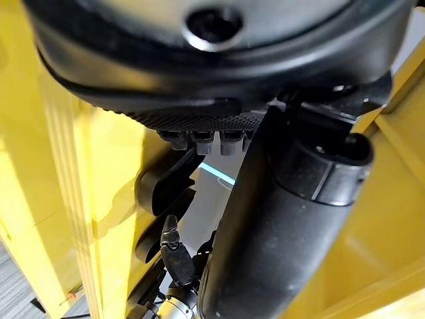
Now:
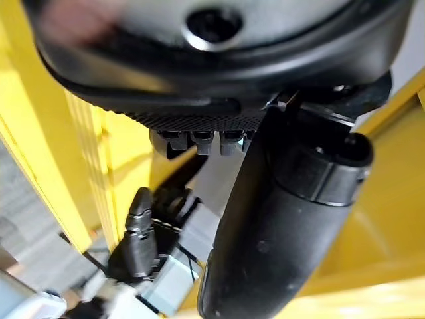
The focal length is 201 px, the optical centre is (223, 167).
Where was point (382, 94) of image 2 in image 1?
on the gripper
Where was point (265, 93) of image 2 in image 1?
on the gripper
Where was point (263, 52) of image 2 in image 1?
on the gripper
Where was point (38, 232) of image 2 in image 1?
[9, 300]
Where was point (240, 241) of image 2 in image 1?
on the gripper
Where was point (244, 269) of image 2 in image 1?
on the gripper
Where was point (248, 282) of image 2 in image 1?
on the gripper
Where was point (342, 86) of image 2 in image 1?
on the gripper
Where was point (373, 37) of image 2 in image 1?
on the gripper
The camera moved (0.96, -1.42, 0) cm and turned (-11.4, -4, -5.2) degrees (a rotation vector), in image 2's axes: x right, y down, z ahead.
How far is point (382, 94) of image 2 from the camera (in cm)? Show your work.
Match in image 1: it moves with the camera, so can't triangulate
Estimated depth ≈ 4.7 cm
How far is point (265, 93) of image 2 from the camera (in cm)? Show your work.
Match in image 1: it moves with the camera, so can't triangulate
Estimated depth ≈ 5.0 cm
